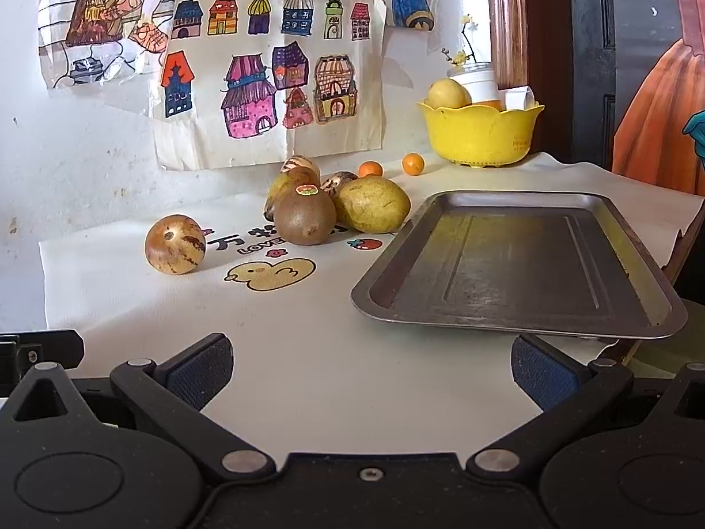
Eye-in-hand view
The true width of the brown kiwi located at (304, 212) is 5.6 cm.
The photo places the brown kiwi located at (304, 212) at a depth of 37.0 cm.
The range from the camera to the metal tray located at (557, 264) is 31.8 cm.
